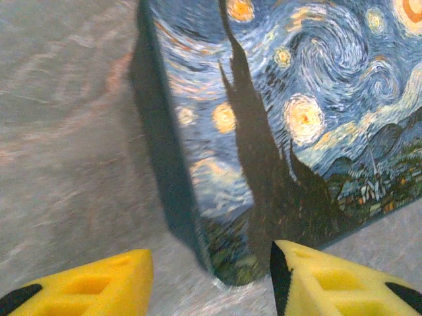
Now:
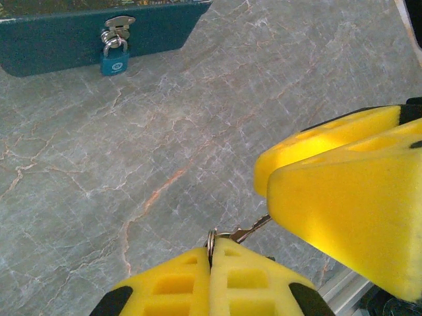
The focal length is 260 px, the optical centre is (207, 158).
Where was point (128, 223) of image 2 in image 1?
out of view
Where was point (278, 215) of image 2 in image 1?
moved
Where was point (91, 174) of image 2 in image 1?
out of view
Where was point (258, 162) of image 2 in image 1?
moved
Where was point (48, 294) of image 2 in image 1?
out of view
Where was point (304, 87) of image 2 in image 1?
out of view
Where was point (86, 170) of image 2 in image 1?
out of view
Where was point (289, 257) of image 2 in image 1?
out of view
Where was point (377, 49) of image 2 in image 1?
out of view
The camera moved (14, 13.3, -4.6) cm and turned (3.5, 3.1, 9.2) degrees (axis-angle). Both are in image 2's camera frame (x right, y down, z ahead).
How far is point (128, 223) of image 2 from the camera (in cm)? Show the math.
Match in image 1: out of view, so can't triangulate
Depth by eye ≈ 22.7 cm
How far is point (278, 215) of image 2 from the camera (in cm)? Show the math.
Match in image 1: it moved, so can't triangulate
Depth by eye ≈ 7.6 cm
